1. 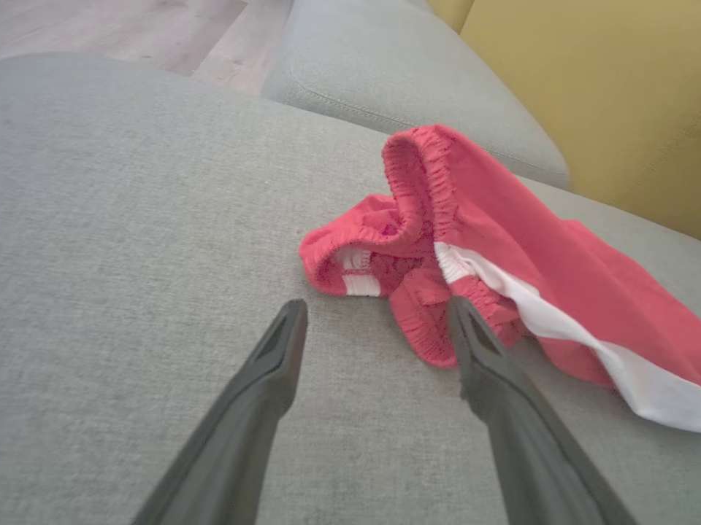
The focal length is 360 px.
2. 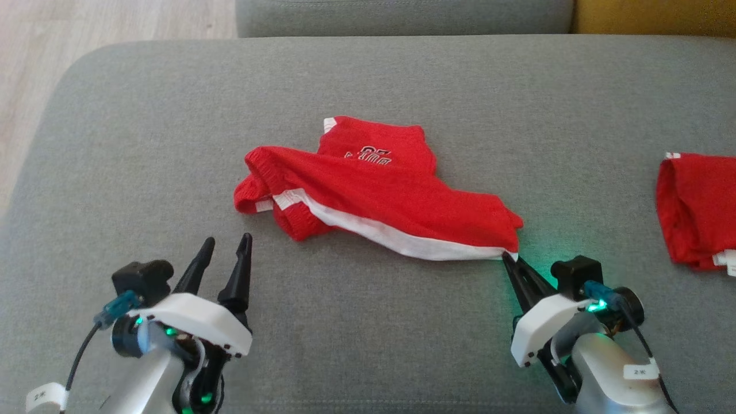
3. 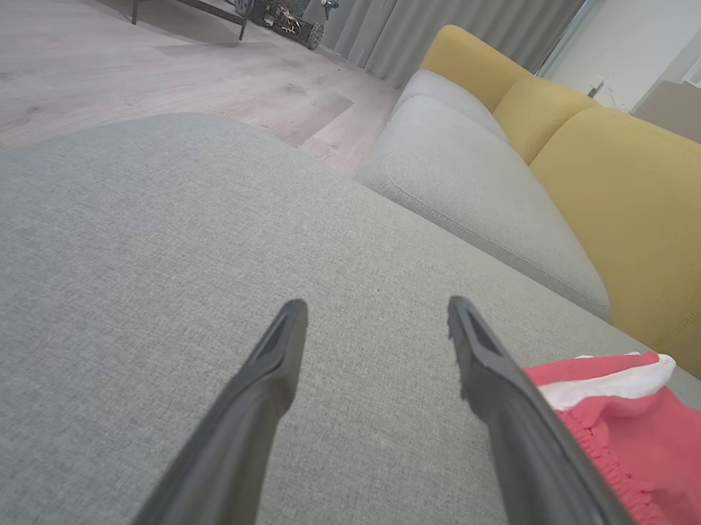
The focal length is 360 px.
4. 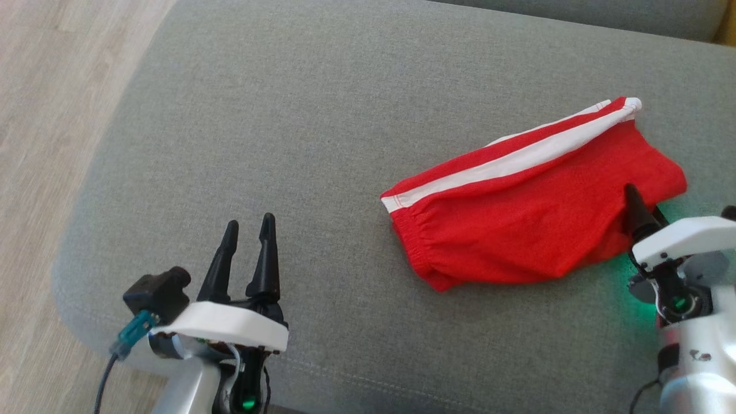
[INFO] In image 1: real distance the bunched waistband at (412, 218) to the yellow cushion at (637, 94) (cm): 68.6
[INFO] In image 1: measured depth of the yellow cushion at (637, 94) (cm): 58.7
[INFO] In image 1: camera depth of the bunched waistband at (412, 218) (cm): 17.2
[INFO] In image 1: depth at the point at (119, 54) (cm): 113.5
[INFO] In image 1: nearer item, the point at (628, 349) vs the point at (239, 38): point at (628, 349)
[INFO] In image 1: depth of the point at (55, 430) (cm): 12.7
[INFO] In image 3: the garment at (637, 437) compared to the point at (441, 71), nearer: garment at (637, 437)
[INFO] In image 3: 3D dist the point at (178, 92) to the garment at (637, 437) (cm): 151.6
